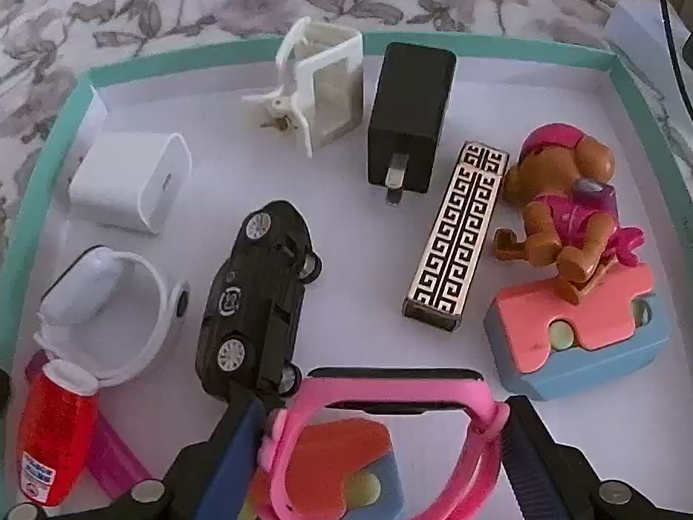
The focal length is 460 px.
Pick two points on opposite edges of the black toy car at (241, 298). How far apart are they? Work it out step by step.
Actual size ≈ 3.2 cm
Opposite edges: (209, 292), (301, 310)
Size in the image = √((301 - 209)² + (310 - 292)²) = 94 px
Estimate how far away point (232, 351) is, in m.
0.128
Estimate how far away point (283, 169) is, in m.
0.193
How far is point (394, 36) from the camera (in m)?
0.196
